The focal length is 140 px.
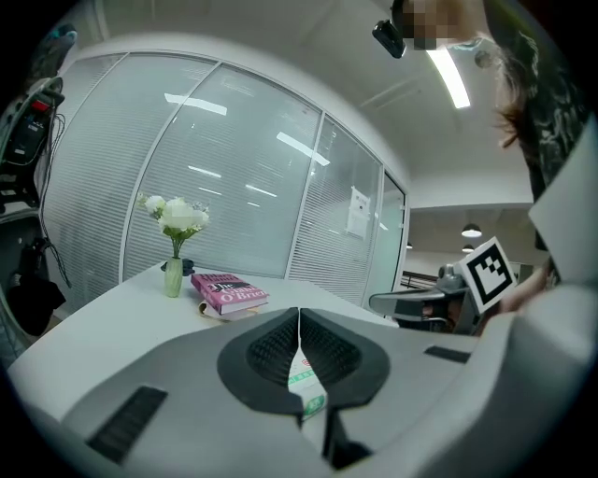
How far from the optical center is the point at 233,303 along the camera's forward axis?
31.4 centimetres

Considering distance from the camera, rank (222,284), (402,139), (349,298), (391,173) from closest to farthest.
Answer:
(222,284)
(349,298)
(391,173)
(402,139)

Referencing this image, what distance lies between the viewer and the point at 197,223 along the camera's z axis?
0.33 metres

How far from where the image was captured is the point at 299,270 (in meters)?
1.10

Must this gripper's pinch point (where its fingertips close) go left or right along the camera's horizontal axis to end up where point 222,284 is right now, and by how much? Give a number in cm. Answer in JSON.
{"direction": "left", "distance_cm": 25.3}

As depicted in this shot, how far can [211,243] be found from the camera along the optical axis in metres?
0.79

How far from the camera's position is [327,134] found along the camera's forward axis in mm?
1215

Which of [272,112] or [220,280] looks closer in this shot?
[220,280]

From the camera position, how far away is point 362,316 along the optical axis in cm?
55.6

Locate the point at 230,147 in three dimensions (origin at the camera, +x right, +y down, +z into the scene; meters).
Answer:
(-0.465, -0.628, 0.806)

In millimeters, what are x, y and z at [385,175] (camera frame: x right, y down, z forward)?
(1334, -986, 1863)

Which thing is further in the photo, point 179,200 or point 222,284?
point 222,284

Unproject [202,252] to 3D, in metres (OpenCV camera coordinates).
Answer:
(-0.585, 0.083, 0.759)

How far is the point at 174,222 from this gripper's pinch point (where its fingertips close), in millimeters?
371

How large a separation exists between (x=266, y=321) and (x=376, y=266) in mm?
2048

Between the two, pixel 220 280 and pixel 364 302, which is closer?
pixel 220 280

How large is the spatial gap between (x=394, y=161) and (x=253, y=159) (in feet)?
7.83

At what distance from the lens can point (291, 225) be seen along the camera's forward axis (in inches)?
41.53

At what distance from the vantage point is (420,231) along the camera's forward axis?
2691 mm

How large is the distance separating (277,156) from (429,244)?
11.433 ft

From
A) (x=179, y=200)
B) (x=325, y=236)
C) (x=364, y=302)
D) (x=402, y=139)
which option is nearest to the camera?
(x=179, y=200)

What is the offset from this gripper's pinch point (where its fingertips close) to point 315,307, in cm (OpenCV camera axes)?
(6.5, 24.8, 46.9)

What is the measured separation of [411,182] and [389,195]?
1.06 m

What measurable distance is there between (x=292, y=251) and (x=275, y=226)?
0.763 feet

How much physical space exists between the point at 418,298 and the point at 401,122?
3521 millimetres

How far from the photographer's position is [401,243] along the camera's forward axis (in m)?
2.16

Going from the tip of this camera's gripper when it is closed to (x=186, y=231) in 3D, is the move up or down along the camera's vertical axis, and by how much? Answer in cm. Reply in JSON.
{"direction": "up", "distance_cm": 7.4}
